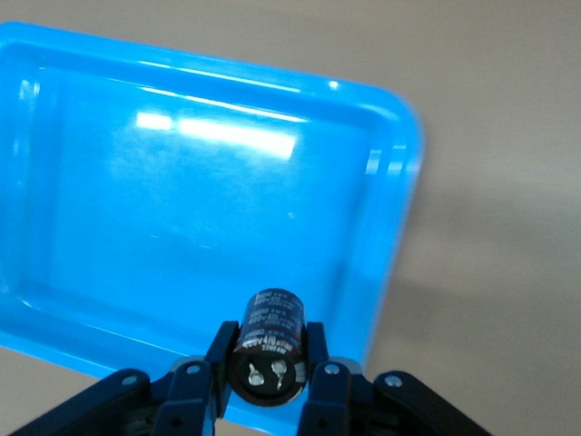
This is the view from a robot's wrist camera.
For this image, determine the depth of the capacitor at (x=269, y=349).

4.7 inches

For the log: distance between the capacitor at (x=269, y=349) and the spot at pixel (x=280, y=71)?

7.2 inches

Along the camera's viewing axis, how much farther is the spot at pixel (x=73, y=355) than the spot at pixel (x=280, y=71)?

2.2 inches

